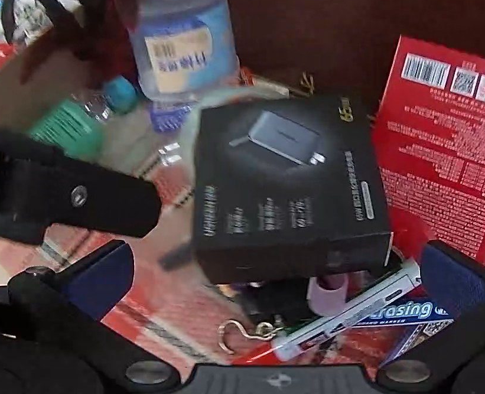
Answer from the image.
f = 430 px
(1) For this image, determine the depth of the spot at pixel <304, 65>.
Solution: ~37.5 cm
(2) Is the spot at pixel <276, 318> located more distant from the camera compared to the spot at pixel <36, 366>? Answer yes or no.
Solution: yes
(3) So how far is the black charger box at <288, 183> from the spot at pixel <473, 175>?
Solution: ~11.9 cm
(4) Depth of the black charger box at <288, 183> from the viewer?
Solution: ~23.2 cm
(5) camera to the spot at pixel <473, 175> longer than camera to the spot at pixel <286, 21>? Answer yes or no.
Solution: no
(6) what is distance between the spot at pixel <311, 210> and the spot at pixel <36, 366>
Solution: ~17.7 cm
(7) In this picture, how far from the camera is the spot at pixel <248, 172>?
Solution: ~24.1 cm
